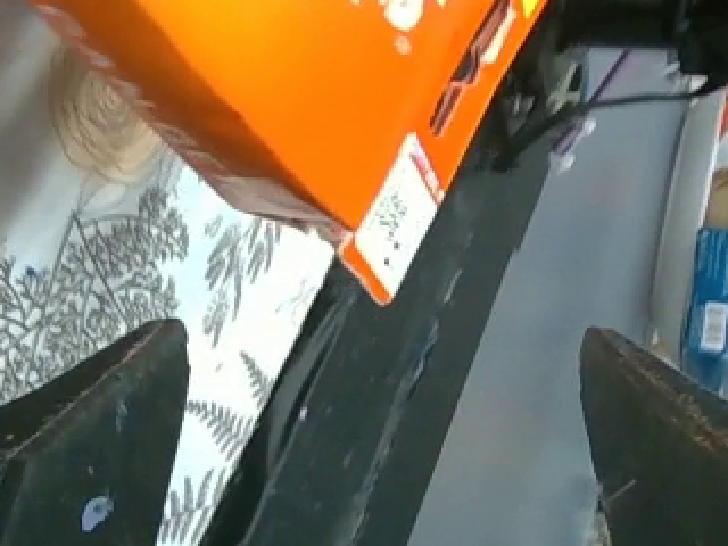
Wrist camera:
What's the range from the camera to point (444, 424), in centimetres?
Its depth is about 40.5 cm.
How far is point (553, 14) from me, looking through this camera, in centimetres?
Around 42.4 cm.
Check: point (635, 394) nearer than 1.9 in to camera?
Nope
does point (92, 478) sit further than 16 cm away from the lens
Nope
